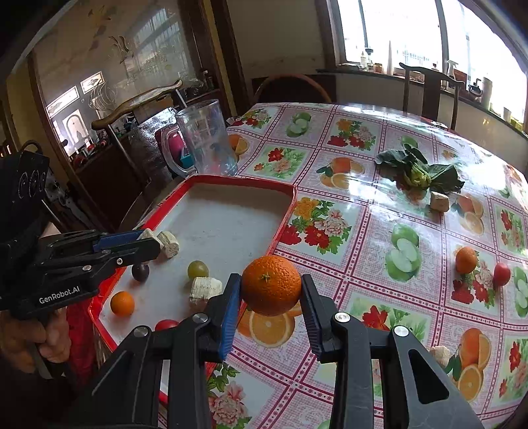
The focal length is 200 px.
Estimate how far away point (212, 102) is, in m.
0.30
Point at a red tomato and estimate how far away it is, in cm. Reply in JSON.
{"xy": [164, 322], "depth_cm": 17.0}
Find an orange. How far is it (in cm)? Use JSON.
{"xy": [270, 289], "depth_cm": 10.3}
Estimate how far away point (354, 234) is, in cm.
24.1
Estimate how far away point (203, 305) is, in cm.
18.7
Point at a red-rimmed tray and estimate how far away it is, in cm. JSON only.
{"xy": [224, 222], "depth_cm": 29.0}
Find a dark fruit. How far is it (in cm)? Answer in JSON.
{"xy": [140, 270], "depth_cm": 23.2}
